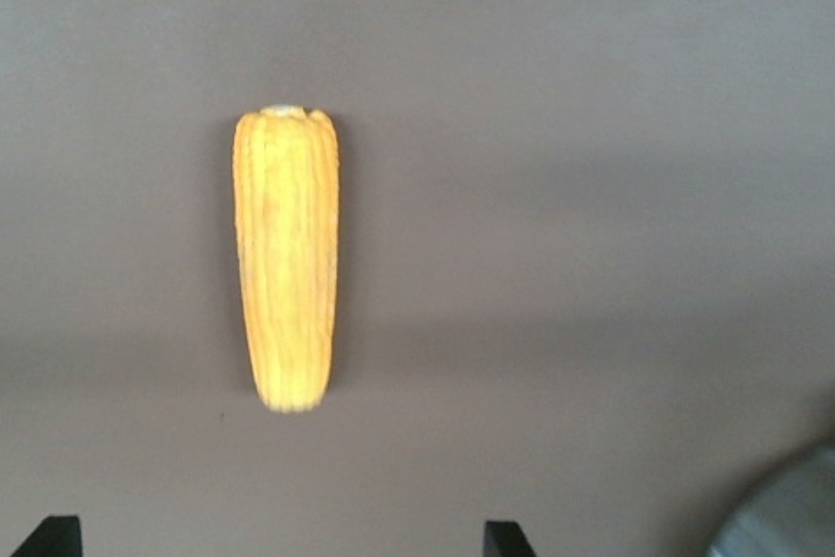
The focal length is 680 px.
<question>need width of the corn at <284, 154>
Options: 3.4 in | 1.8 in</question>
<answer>1.8 in</answer>
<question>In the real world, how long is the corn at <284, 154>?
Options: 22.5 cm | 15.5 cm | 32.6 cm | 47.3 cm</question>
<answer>15.5 cm</answer>
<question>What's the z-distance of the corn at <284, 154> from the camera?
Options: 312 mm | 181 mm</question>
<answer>312 mm</answer>
